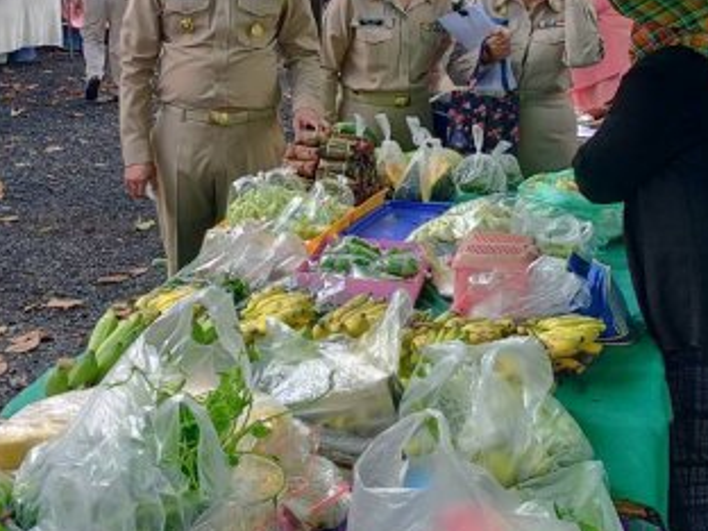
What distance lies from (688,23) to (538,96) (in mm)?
2857

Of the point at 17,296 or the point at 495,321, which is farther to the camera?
the point at 17,296

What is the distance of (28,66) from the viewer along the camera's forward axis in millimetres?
14721

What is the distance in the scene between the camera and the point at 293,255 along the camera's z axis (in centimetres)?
368

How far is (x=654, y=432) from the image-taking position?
276cm

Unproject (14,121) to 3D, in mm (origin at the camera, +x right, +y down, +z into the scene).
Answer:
(-3298, -1399, 11168)

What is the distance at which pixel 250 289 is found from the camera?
348 centimetres

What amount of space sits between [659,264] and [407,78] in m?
2.69

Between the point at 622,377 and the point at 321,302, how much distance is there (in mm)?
826

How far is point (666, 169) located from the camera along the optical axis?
2891 mm

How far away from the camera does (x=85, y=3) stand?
39.4 feet

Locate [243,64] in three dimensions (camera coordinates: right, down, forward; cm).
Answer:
(-45, -82, 472)

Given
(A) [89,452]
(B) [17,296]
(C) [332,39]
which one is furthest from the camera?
(B) [17,296]

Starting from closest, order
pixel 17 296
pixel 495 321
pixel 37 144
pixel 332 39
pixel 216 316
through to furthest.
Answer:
1. pixel 216 316
2. pixel 495 321
3. pixel 332 39
4. pixel 17 296
5. pixel 37 144

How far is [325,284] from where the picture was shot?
338 centimetres

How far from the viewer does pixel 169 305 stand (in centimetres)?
300

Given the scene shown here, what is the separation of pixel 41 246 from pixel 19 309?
4.04ft

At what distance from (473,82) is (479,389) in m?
3.14

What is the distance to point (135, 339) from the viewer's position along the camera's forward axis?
9.03ft

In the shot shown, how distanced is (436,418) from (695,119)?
1046 mm

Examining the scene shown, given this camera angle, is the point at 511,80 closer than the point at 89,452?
No

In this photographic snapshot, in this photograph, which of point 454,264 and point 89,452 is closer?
point 89,452

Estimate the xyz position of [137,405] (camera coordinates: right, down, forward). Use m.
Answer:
(-0.40, 0.26, 2.16)
